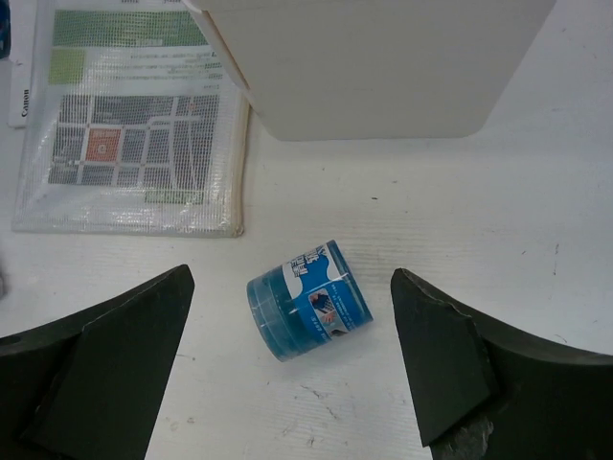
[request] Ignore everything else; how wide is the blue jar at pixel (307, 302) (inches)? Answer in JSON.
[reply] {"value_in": 2.7}
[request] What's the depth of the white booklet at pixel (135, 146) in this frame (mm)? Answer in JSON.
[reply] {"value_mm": 353}
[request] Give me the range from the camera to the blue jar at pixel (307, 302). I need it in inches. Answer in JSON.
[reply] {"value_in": 9.4}
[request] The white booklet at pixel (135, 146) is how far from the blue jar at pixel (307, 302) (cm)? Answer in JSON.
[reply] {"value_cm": 23.6}
